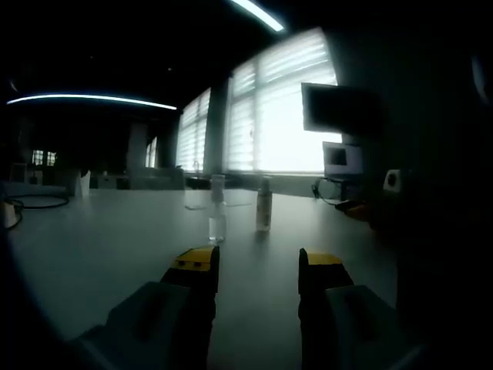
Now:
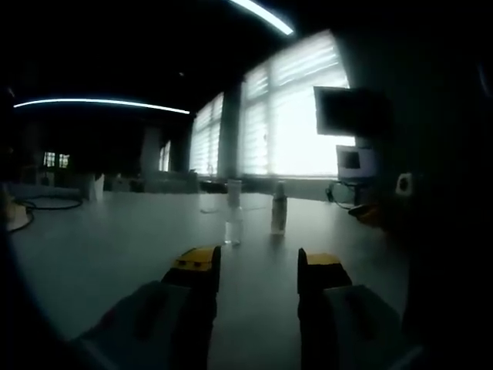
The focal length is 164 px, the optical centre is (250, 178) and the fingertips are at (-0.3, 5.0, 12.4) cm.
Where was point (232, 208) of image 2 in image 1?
[216, 204]
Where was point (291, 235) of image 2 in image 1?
[277, 231]
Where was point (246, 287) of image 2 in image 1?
[232, 285]
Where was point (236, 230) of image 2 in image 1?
[220, 227]
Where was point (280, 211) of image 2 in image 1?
[264, 207]
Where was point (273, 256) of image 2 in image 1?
[259, 252]
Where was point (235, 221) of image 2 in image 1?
[219, 217]
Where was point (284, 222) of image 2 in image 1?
[269, 218]
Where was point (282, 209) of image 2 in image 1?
[267, 204]
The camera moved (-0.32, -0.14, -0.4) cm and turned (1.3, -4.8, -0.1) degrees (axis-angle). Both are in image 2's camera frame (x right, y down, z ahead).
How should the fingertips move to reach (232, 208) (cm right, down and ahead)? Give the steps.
In image 1: (216, 204)
Lens distortion: small
Without the rotation = (216, 204) rotated by (-1.3, 4.8, 0.1) degrees = (230, 207)
Shift in x = 230 - 232 = -2 px, too small to triangulate
Depth by eye ≈ 30.1 cm
Right of the camera = (x - centre x) · depth / focal length = (232 - 250) · 30.1 / 164 = -3.3 cm
Down from the camera = (y - centre y) · depth / focal length = (208 - 178) · 30.1 / 164 = 5.5 cm
From the fingertips = (right, down, depth) - fingertips = (-3.3, 5.5, 30.1) - (-0.3, 5.0, 12.4) = (-3.0, 0.5, 17.7) cm
Between the fingers? no
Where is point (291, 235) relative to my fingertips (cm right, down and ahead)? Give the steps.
In image 1: (277, 231)
Lens distortion: small
Without the rotation = (277, 231) rotated by (-1.3, 4.8, 0.1) degrees = (292, 236)
Shift in x = 292 - 291 = 1 px, too small to triangulate
Depth by eye ≈ 35.0 cm
Right of the camera ≈ 9.3 cm
Down from the camera ≈ 12.9 cm
From the fingertips = (right, down, depth) - fingertips = (9.3, 12.9, 35.0) - (-0.3, 5.0, 12.4) = (9.6, 7.9, 22.6) cm
Between the fingers? no
